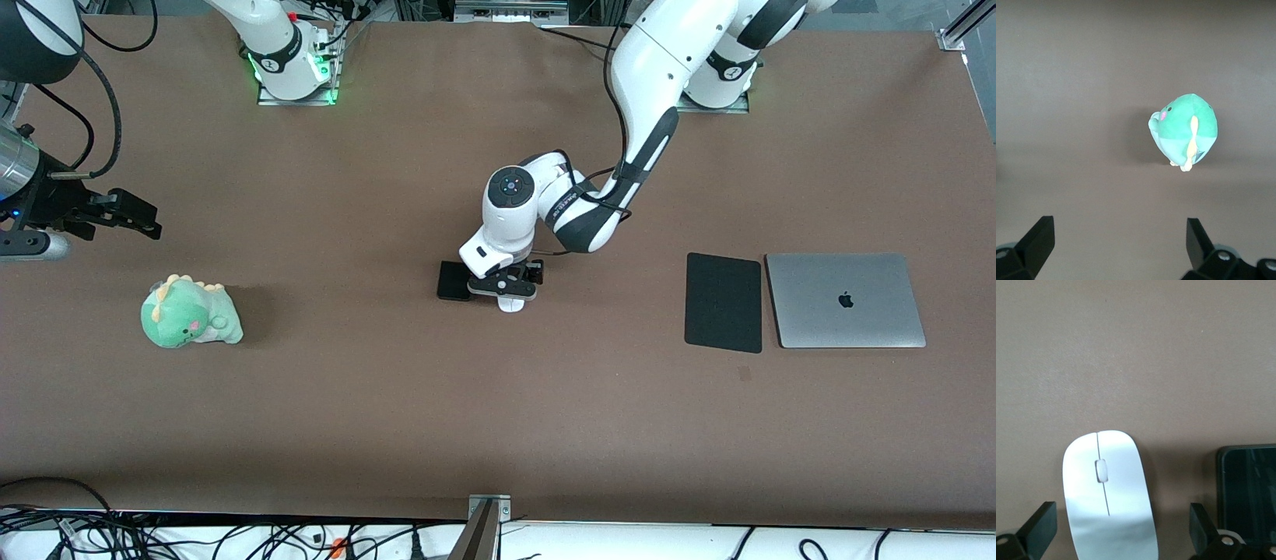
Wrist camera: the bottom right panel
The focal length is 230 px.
From the gripper's perspective, how far above or below its aim is the small glossy white oval mouse at 1108,499 in cm?

Up 0.9 cm.

In the left-right direction, how far is the small glossy white oval mouse at 1108,499 from the fingers in cm?

Left 1.0 cm.

Camera distance of the small glossy white oval mouse at 1108,499 in cm?

Approx. 15.8 cm.

